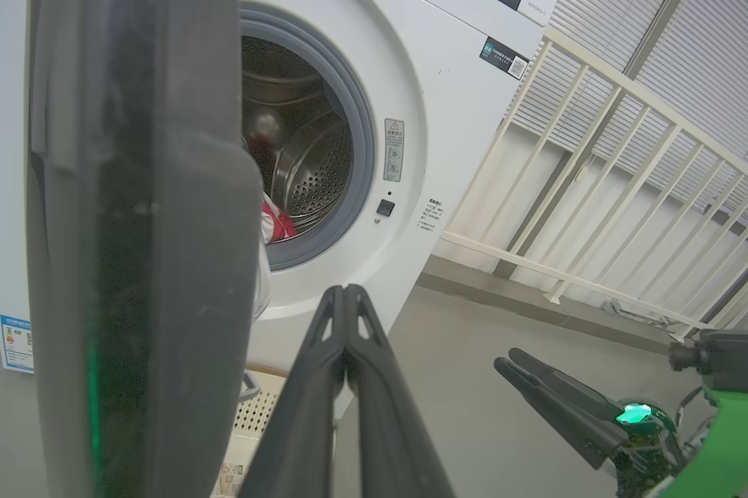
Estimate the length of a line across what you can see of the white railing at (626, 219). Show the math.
Physical size ≈ 86.8 cm
Opposite edges: (587, 289), (685, 118)
Apparent size = sqrt((685 - 587)^2 + (289 - 118)^2) = 197 px
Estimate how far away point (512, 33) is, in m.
0.387
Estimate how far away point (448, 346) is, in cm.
114.9
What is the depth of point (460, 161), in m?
0.452
